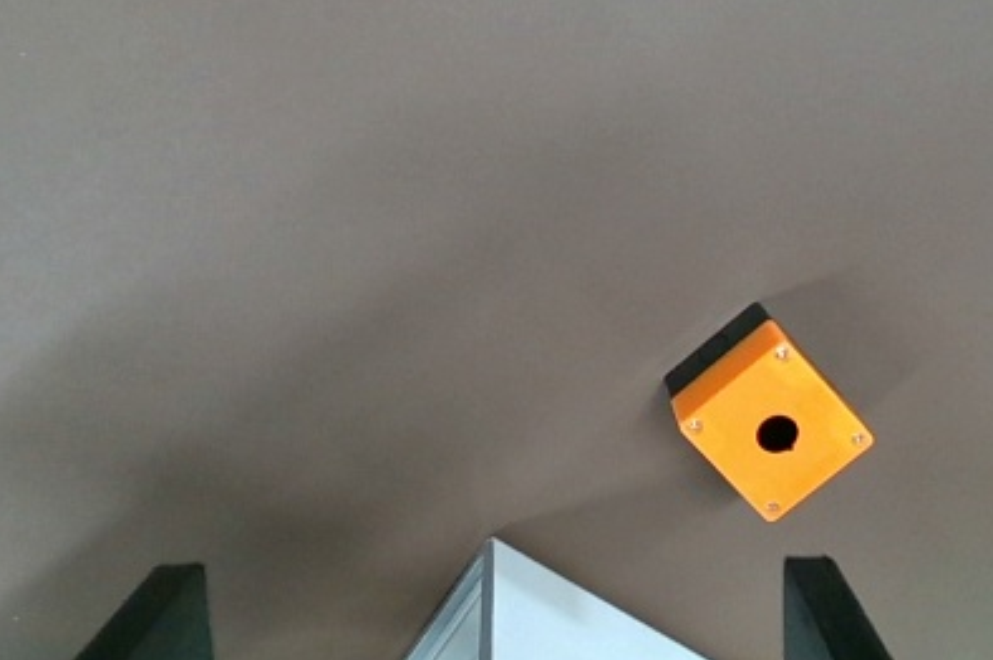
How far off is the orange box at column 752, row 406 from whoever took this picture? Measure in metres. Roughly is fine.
0.50m
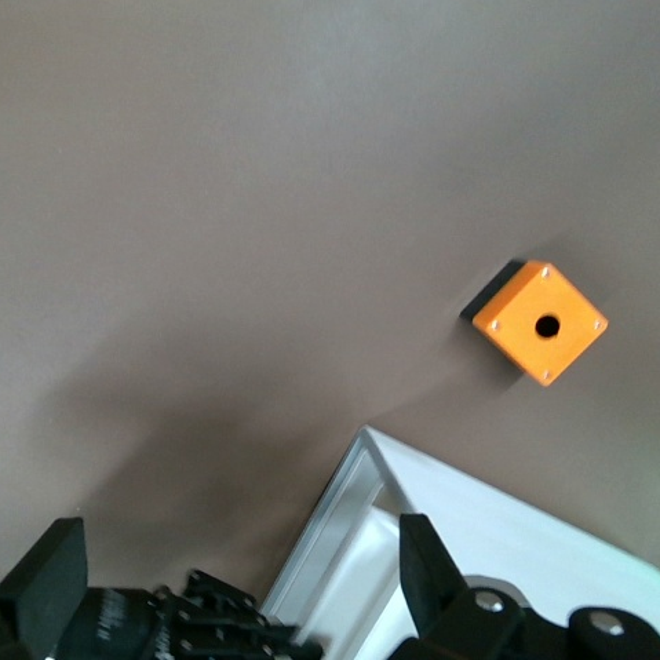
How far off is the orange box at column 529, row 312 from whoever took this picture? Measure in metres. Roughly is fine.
0.43m
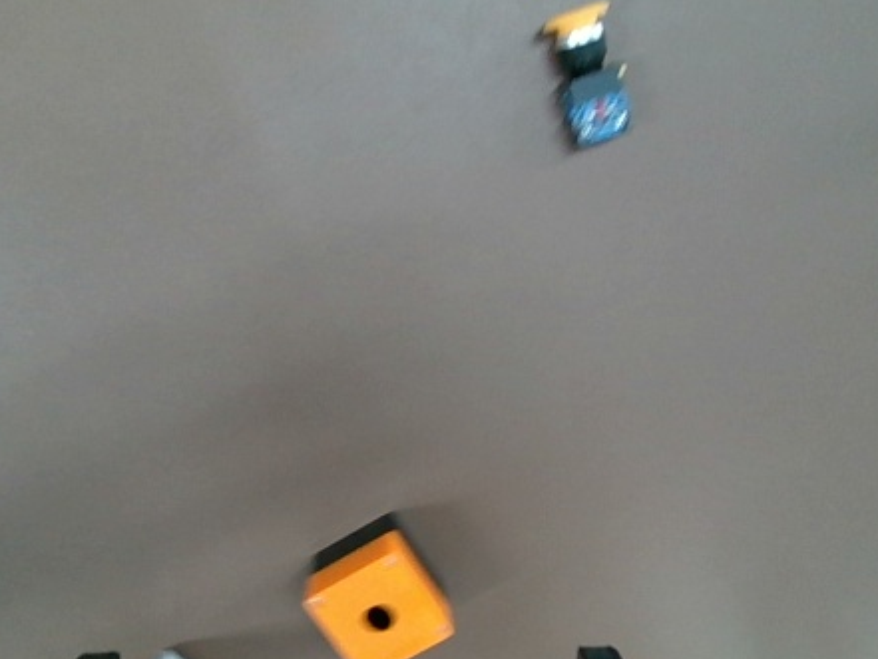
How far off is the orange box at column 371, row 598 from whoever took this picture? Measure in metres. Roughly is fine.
0.52m
